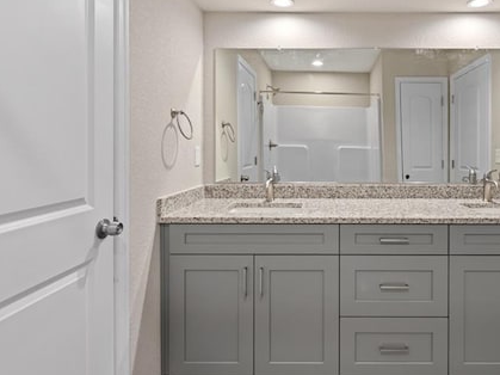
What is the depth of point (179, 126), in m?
2.230
